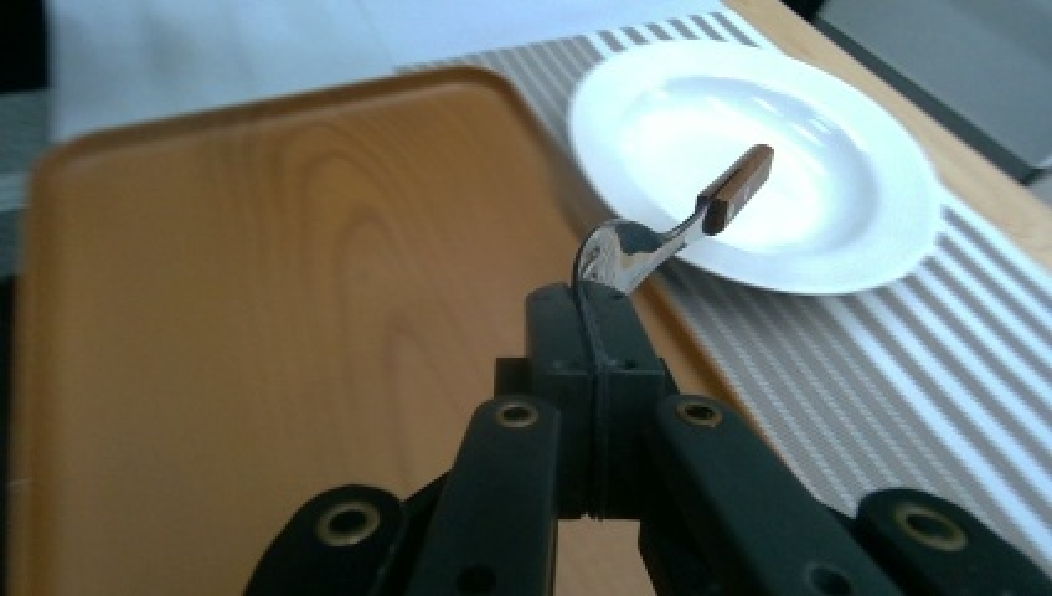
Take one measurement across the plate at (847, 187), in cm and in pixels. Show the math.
Physical size ~ 21.0 cm
Edge pixels: (573, 94), (935, 238)
Apparent size = sqrt((935 - 573)**2 + (238 - 94)**2) = 390 px
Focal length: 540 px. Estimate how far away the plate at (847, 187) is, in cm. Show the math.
Depth = focal length * physical size / apparent size = 540 * 21.0 / 390 = 29.1 cm
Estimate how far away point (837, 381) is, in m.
0.260
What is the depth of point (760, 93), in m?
0.351
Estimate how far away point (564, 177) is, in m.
0.315
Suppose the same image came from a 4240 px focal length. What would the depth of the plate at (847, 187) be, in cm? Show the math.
Depth = focal length * physical size / apparent size = 4240 * 21.0 / 390 = 228.3 cm
